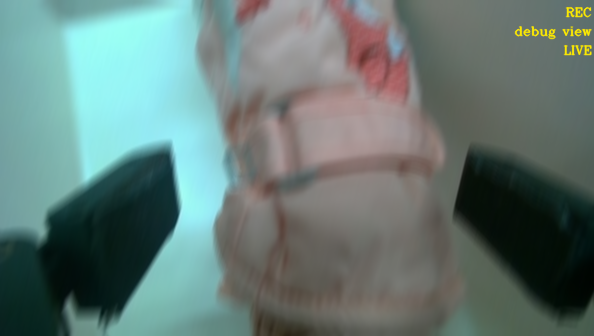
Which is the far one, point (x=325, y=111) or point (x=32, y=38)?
point (x=32, y=38)
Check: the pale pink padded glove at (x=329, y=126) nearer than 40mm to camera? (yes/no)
No.
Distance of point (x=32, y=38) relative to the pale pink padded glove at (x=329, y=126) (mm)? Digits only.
201
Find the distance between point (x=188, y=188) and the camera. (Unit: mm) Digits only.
180
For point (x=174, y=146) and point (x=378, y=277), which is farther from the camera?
point (x=174, y=146)
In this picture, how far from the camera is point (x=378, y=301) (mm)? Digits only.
80
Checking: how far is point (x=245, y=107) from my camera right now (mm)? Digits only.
96
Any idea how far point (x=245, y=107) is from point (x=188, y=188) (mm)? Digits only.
102
